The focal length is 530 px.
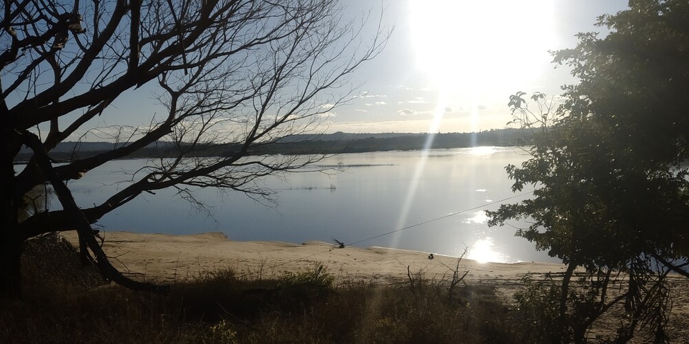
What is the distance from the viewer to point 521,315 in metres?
6.04

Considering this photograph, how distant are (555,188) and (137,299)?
5.53 meters

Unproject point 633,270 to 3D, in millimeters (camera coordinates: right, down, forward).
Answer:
(3014, 1035, 5405)

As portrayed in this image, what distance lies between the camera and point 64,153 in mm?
9534

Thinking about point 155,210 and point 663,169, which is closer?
point 663,169

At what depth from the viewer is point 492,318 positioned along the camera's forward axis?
269 inches

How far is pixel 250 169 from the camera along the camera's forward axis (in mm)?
8687

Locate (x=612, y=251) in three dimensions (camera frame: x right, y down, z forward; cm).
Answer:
(276, 82, 535)

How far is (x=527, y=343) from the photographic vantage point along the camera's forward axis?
5854mm

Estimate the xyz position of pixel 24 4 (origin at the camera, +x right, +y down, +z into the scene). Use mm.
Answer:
(-3145, -1649, 5453)

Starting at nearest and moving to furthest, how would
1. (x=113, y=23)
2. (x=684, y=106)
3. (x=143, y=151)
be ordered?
(x=684, y=106) < (x=113, y=23) < (x=143, y=151)

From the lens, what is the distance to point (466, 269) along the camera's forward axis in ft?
43.5

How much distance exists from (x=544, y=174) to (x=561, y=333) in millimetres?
1752

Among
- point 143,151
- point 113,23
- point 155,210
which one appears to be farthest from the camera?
point 155,210

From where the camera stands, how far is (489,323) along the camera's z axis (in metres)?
6.42

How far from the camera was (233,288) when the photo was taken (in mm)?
8430

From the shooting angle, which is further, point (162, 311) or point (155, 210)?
point (155, 210)

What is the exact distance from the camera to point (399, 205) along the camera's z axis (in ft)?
101

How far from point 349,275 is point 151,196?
37.7 meters

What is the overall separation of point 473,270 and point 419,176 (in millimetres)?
34737

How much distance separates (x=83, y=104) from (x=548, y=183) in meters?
5.91

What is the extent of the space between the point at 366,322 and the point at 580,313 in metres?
2.35

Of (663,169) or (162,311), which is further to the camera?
(162,311)
